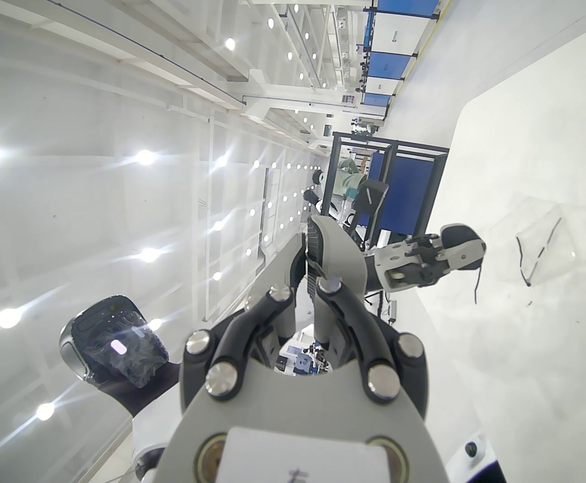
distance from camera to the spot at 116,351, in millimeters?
roughly 445 millimeters

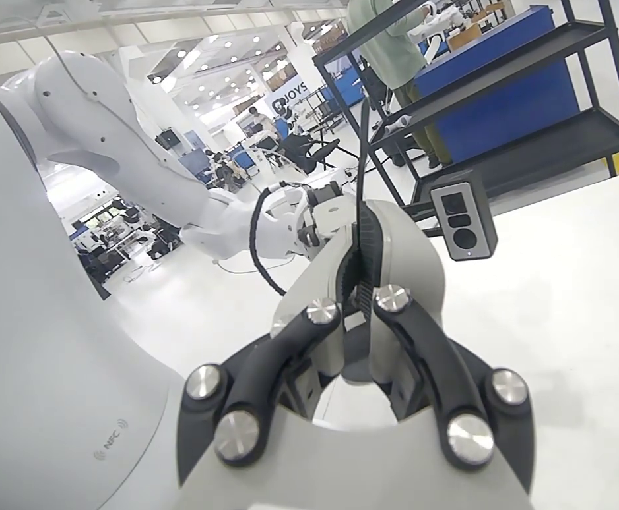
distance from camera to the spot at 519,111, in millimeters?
roughly 1180 millimeters

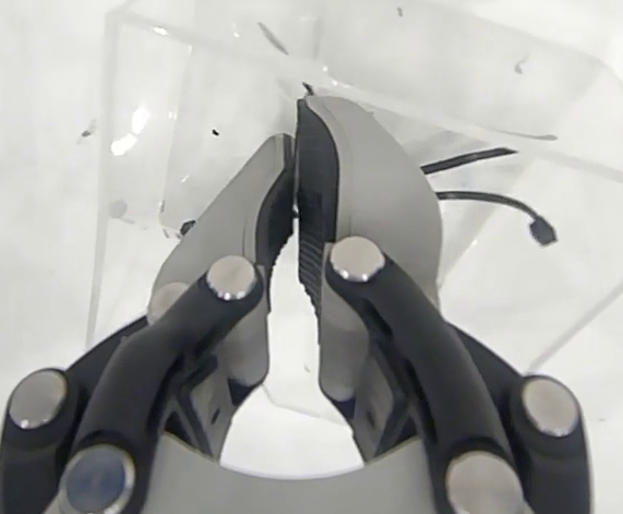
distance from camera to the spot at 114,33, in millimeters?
roughly 109 millimeters

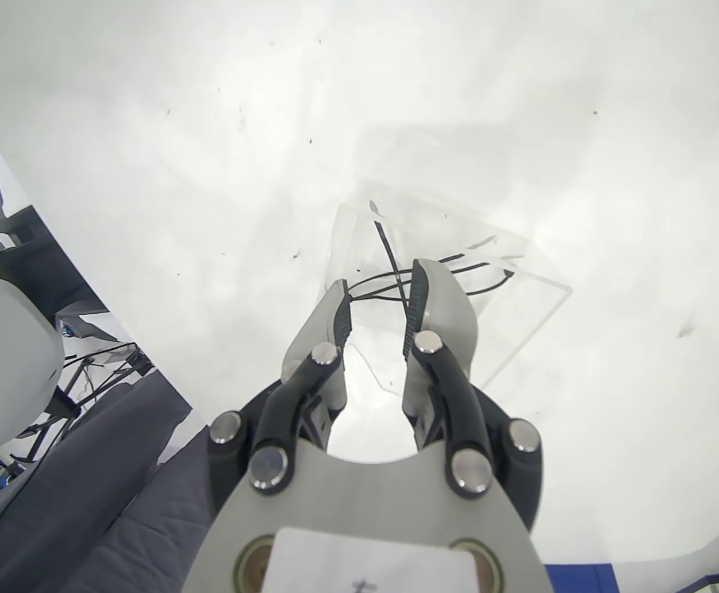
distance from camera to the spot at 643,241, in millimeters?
roughly 119 millimeters

